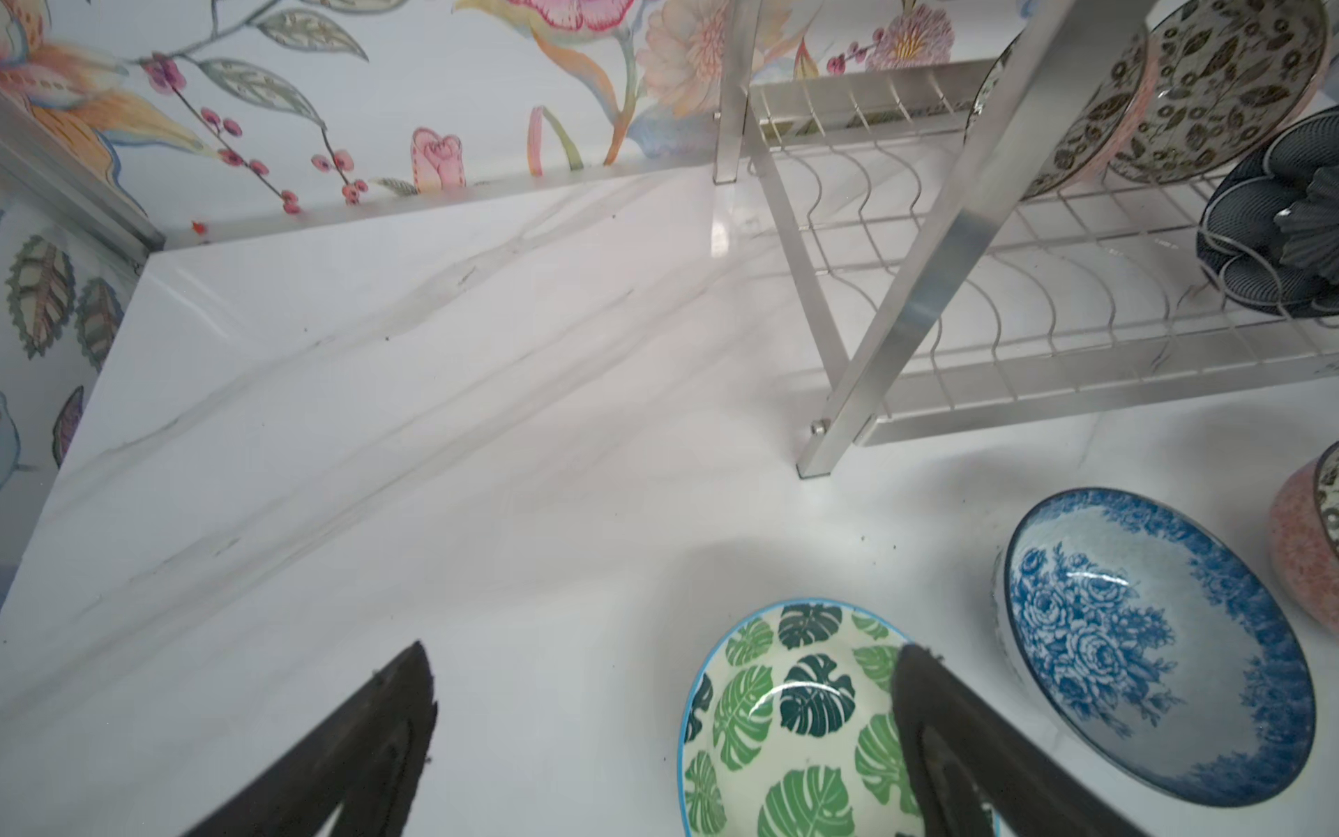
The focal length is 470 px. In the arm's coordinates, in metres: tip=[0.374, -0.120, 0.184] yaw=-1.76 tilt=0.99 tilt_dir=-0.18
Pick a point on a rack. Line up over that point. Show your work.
Rack: at (1053, 333)
Where the gripper would land: (667, 689)
Offset right in the image ≈ 0.285 m
Offset up in the image ≈ 0.207 m
Image right, in the arm's axes = (cos(yaw), sin(yaw)) = (cos(-1.76), sin(-1.76)) = (-0.188, -0.982)
Image up, in the arm's axes = (-sin(yaw), cos(yaw)) = (0.982, -0.188)
Move = offset right · image right + offset up · image up = 0.285 · (-0.188, -0.982) + 0.207 · (0.982, -0.188) = (0.150, -0.319) m
Target = tip + move = (0.374, -0.120) + (0.150, -0.319) = (0.524, -0.439) m
Length of the move = √(0.150² + (-0.319)²) = 0.353 m
Lined up before moving (within 0.02 m)? 0.353 ≥ 0.02, so no
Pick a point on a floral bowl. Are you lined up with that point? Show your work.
Floral bowl: at (1155, 646)
Where the gripper would land: (667, 689)
Offset right in the image ≈ 0.246 m
Offset up in the image ≈ 0.013 m
Image right, in the arm's axes = (cos(yaw), sin(yaw)) = (cos(-1.76), sin(-1.76)) = (-0.188, -0.982)
Image up, in the arm's axes = (-sin(yaw), cos(yaw)) = (0.982, -0.188)
Move = offset right · image right + offset up · image up = 0.246 · (-0.188, -0.982) + 0.013 · (0.982, -0.188) = (-0.033, -0.244) m
Target = tip + move = (0.374, -0.120) + (-0.033, -0.244) = (0.341, -0.364) m
Length of the move = √((-0.033)² + (-0.244)²) = 0.246 m
Lined up (within 0.02 m)? 0.246 ≥ 0.02, so no
